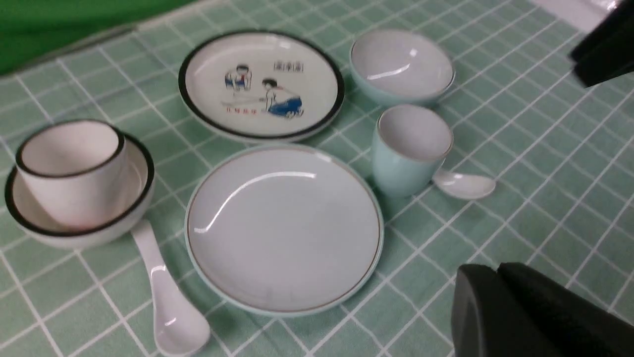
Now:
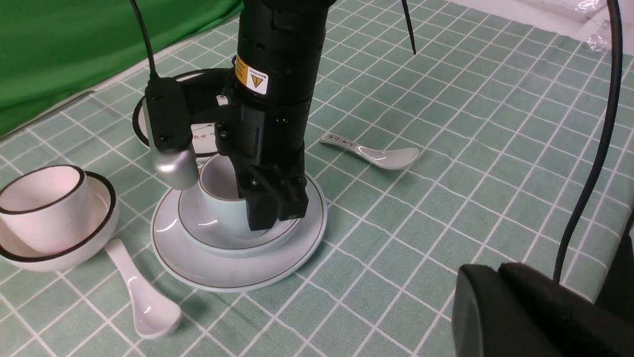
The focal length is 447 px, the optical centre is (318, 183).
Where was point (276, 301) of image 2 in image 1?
[313, 333]
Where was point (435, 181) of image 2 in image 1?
[504, 221]
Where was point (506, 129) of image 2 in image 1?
[586, 174]
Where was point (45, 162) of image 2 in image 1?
[74, 106]
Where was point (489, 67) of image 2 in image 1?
[575, 96]
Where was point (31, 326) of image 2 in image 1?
[36, 308]
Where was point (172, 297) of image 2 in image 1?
[198, 304]
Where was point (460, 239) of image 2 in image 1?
hidden
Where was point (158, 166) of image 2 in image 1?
moved
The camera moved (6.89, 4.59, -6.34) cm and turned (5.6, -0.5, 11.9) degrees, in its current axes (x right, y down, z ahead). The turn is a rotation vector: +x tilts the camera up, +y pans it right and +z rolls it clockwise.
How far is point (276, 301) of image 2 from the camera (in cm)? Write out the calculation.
In image 1: (313, 333)
Lens distortion: small
With the camera's turn undone = (313, 333) rotated by (-5.6, 0.5, -11.9) degrees = (354, 380)
Disparity in y = 380 - 301 = 79 px
Pixels from centre = 380 - 183 = 197 px
Depth = (focal length * move down - pixels from centre * move ahead) / disparity = (447 * 4.59 - 197 * (-6.34)) / 79 = (2051.73 - (-1248.98)) / 79 = 3300.71 / 79 = 41.8 cm
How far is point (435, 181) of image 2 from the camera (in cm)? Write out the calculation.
In image 1: (504, 221)
Lens distortion: small
With the camera's turn undone = (504, 221) rotated by (-5.6, 0.5, -11.9) degrees = (519, 225)
Disparity in x = 519 - 435 = 84 px
Pixels from centre = 519 - 318 = 201 px
Depth = (focal length * move right - pixels from centre * move ahead) / disparity = (447 * 6.89 - 201 * (-6.34)) / 84 = (3079.83 - (-1274.34)) / 84 = 4354.17 / 84 = 51.8 cm
